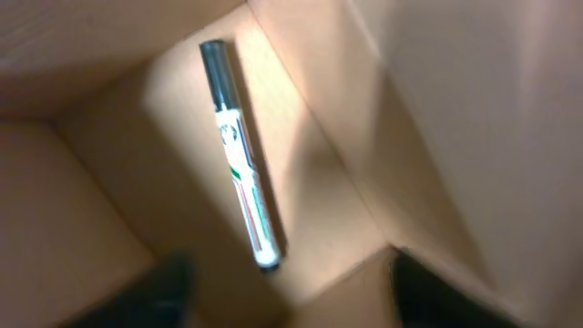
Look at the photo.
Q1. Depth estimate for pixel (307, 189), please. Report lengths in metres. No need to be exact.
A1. approximately 0.19 metres

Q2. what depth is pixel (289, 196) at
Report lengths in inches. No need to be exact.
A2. approximately 7 inches

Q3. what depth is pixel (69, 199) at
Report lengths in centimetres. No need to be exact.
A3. approximately 14 centimetres

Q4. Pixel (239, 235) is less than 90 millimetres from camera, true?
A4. no

